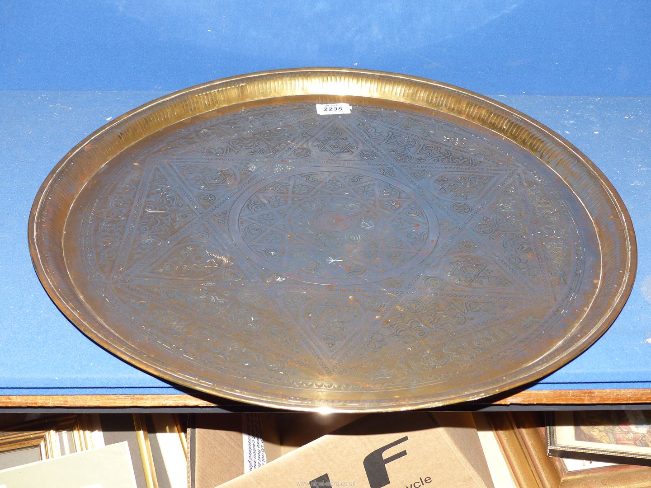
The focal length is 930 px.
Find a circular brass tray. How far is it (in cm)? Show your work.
Pixel: (334, 241)
Opposite edges: (29, 227), (635, 255)
Apparent span = √((635 − 29)² + (255 − 227)²) = 607 px
True span ≈ 61.7 cm
Depth = focal length × true span ÷ apparent span = 930 × 61.7 ÷ 607 = 94.5 cm
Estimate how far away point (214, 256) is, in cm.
92.7
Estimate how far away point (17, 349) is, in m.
0.89
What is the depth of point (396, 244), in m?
0.96
